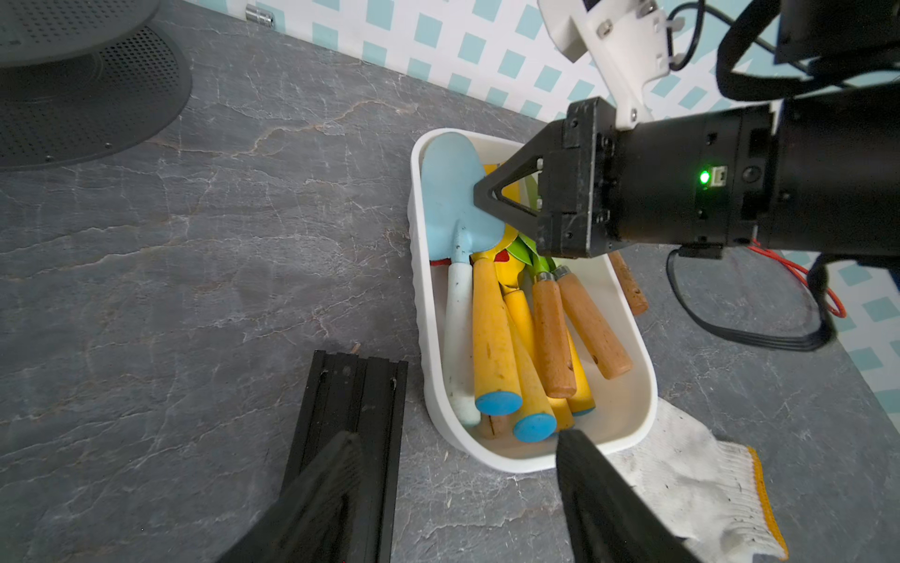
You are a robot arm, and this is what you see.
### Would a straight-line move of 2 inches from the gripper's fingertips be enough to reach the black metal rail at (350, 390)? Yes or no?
no

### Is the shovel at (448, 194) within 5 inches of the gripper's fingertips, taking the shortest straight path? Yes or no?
no

